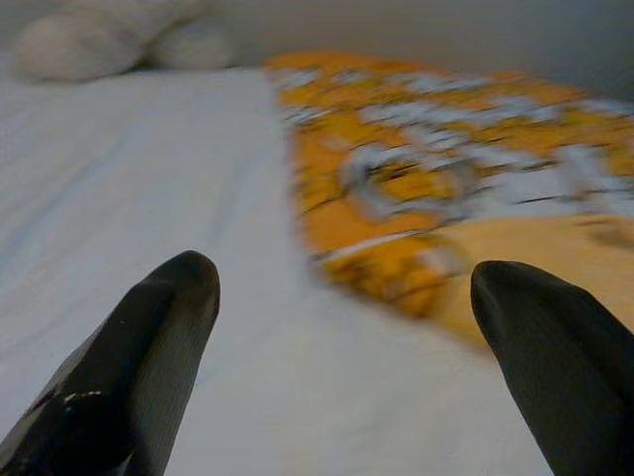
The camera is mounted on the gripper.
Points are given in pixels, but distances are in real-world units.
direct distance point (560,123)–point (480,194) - 42.1cm
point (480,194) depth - 46.9cm
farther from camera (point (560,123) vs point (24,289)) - point (560,123)
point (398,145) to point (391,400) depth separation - 33.3cm
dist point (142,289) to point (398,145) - 54.7cm
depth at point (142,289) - 7.8cm
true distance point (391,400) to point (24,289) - 29.2cm
